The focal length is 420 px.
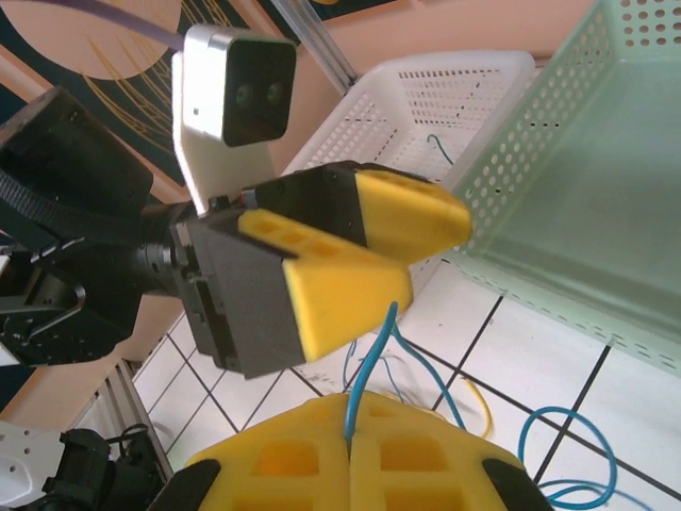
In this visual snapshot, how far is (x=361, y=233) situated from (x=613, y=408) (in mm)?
241

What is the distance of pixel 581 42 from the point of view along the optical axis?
42.7 centimetres

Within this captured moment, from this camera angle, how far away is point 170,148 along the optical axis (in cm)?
74.5

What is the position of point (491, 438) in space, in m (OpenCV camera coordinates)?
(0.124, 0.146, 0.343)

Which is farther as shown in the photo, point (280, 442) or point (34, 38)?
point (34, 38)

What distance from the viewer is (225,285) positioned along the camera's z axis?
5.59 inches

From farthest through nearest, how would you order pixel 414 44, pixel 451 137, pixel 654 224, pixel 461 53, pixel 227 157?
pixel 414 44 → pixel 451 137 → pixel 461 53 → pixel 654 224 → pixel 227 157

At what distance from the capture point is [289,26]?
31.89 inches

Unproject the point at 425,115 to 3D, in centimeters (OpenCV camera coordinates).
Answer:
(11.9, -20.2, 58.8)

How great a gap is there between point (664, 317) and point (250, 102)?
334 millimetres

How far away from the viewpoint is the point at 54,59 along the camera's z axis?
617mm

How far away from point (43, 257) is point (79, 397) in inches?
27.41

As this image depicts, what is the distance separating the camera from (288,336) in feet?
0.437

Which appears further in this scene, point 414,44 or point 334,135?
point 414,44

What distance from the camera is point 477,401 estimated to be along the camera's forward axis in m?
0.365

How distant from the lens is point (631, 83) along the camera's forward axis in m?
0.443

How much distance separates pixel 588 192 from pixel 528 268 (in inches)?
3.82
